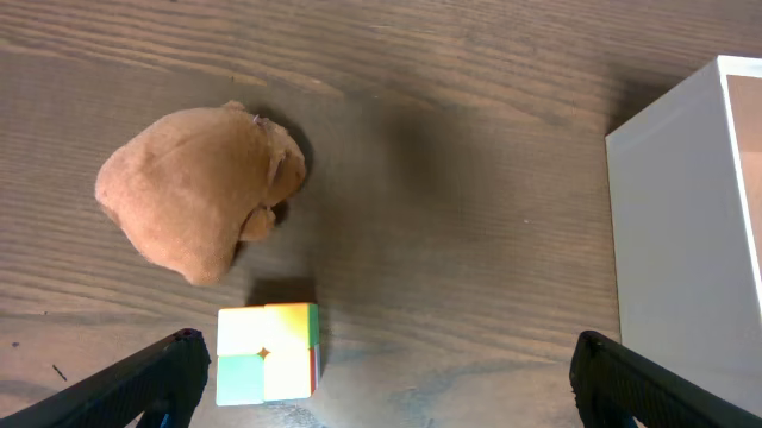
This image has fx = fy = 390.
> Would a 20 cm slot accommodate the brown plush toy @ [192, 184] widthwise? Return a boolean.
true
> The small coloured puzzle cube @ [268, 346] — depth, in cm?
Its depth is about 20.6 cm.
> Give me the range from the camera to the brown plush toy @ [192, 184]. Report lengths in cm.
Around 19.5 cm.
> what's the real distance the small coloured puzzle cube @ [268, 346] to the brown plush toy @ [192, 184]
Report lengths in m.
Around 0.093 m, point to point.
